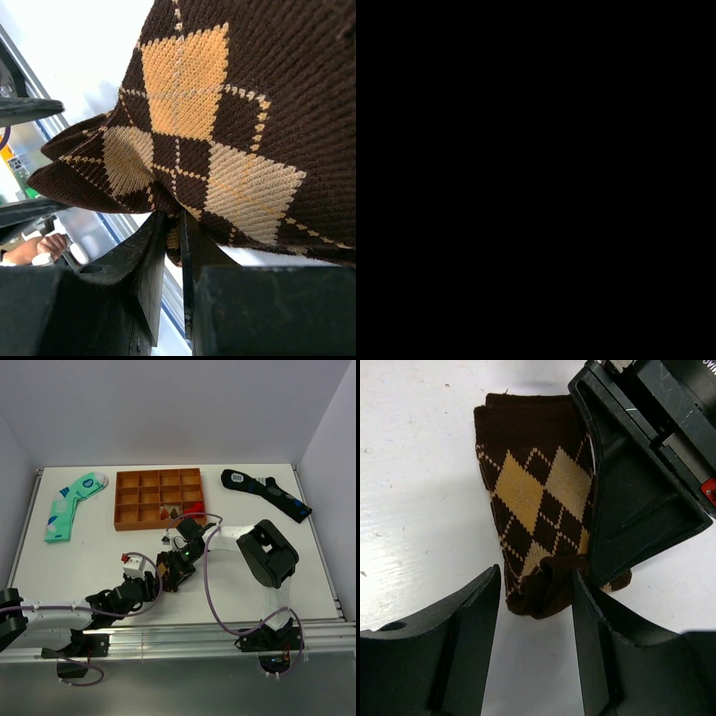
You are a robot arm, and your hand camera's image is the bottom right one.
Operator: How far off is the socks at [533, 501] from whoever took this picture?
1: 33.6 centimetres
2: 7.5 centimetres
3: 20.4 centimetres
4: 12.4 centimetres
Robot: 3: 20.4 centimetres
